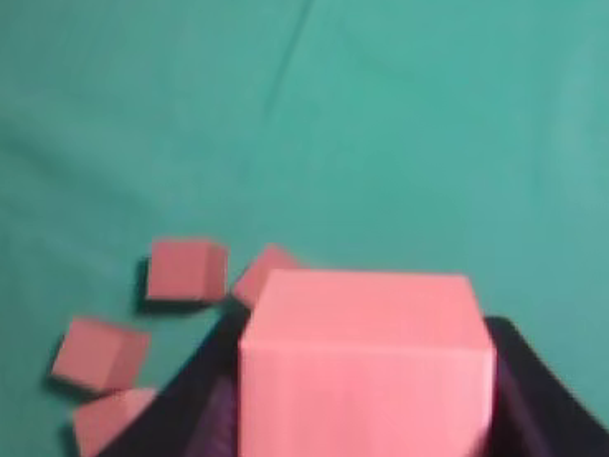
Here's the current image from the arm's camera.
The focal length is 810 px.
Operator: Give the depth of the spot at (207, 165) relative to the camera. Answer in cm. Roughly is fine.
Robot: 46 centimetres
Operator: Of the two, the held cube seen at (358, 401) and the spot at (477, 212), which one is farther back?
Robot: the spot at (477, 212)
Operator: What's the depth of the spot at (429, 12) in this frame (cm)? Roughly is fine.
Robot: 45 centimetres
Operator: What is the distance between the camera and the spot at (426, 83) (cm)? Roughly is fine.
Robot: 44 centimetres
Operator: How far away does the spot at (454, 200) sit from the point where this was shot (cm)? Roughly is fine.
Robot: 42 centimetres
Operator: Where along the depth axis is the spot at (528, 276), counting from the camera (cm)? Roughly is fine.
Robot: 40 centimetres
